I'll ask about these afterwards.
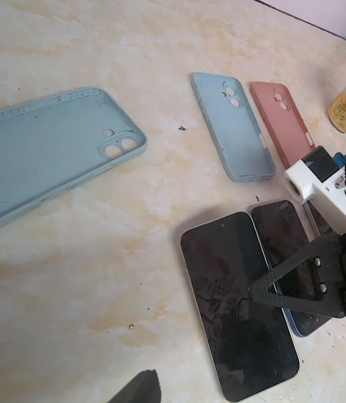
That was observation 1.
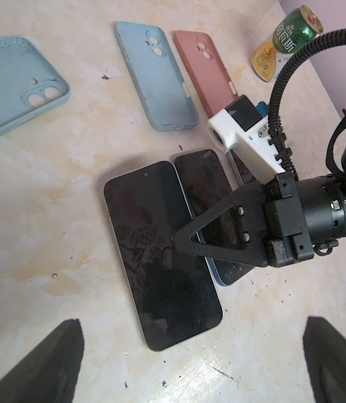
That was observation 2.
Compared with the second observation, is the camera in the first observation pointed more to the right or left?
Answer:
Left.
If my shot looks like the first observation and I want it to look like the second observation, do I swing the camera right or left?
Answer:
Right.
